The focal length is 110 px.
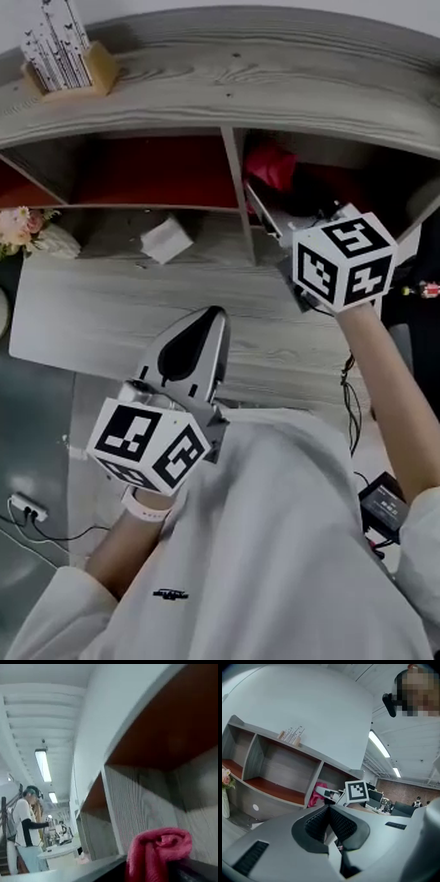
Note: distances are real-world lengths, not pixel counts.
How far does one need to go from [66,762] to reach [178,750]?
3.058 m

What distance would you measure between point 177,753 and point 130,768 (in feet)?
0.225

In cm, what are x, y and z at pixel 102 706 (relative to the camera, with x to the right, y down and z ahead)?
(-5.5, -38.0, 63.7)

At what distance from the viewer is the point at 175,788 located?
0.174m

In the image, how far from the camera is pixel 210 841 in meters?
0.101

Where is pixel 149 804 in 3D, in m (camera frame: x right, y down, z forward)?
(0.053, 0.041, 0.137)

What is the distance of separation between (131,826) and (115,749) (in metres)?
0.086

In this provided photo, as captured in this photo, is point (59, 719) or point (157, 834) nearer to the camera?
point (157, 834)

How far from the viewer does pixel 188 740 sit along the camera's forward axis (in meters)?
0.107

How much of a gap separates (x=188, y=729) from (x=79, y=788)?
140.5 centimetres

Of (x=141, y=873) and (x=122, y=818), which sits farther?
(x=122, y=818)

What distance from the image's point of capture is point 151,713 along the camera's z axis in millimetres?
78

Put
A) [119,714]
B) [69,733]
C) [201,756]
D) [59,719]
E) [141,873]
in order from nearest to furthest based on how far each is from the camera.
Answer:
1. [141,873]
2. [201,756]
3. [119,714]
4. [59,719]
5. [69,733]

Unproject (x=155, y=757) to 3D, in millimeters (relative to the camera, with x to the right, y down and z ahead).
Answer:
(60, -22, 141)

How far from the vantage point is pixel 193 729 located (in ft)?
0.298

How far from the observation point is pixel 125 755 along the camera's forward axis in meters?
0.127

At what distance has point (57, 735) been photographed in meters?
2.179

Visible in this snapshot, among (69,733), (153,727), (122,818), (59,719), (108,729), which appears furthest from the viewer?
(69,733)

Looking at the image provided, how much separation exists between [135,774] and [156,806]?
0.175 feet

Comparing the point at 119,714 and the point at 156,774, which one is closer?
the point at 156,774

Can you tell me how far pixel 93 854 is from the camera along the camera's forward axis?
0.331 metres

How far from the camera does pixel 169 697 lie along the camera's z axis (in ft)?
0.209

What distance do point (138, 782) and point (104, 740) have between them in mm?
433
